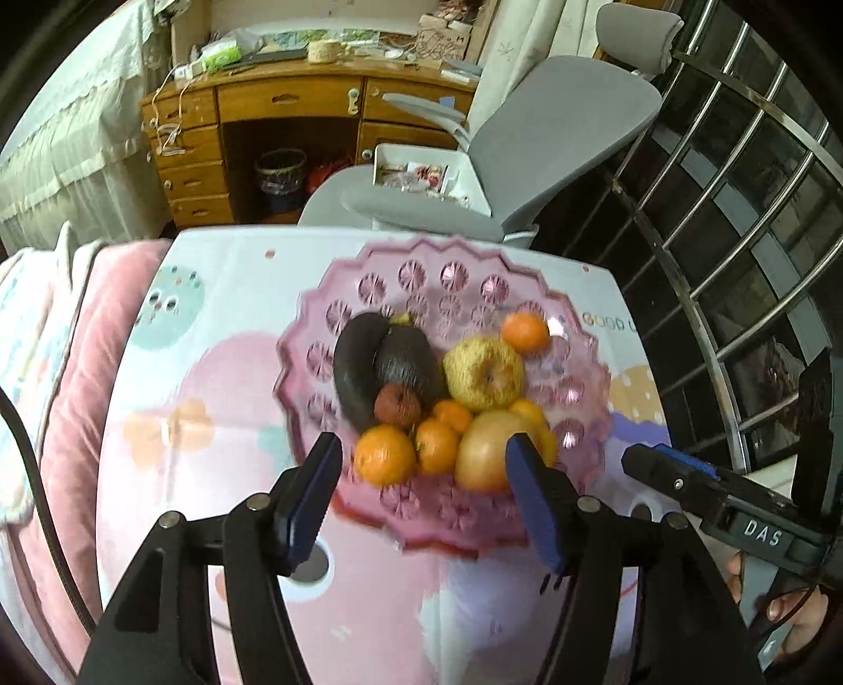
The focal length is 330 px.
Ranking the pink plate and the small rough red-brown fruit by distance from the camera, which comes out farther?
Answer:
the pink plate
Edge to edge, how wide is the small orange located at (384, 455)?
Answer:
4.0 centimeters
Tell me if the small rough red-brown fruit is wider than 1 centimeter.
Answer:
yes
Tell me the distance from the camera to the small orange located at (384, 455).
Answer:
19.5 centimeters
